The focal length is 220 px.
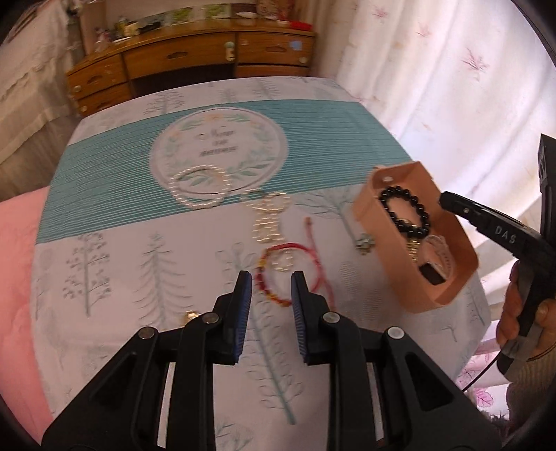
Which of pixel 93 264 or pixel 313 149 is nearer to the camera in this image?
pixel 93 264

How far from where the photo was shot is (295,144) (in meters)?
0.306

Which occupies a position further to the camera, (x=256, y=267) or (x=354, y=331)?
(x=256, y=267)

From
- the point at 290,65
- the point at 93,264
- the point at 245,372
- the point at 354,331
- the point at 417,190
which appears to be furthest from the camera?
the point at 290,65

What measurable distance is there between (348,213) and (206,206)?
6.68 inches

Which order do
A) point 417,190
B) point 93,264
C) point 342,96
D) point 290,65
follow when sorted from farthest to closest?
point 290,65
point 342,96
point 417,190
point 93,264

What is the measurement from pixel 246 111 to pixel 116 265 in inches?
12.41

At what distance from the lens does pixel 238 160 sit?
27.6cm

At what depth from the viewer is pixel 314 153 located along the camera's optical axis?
0.988ft

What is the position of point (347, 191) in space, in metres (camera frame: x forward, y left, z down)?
(0.273, -0.093, -0.045)

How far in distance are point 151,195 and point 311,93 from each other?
15.14 inches

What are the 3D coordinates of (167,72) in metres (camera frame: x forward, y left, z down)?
(0.659, 0.474, -0.656)

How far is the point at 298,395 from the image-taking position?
151mm

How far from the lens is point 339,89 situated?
44.1cm

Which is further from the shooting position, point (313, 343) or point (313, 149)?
point (313, 149)

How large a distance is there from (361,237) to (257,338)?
15.4cm

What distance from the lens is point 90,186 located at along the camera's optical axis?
22.7 cm

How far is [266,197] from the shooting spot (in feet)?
0.821

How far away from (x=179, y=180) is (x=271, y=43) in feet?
2.693

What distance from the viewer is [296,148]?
301mm

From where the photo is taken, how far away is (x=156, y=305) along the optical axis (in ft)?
0.573

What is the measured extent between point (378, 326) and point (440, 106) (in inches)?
16.99

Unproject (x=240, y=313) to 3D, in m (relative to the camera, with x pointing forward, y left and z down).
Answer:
(0.087, 0.016, 0.038)
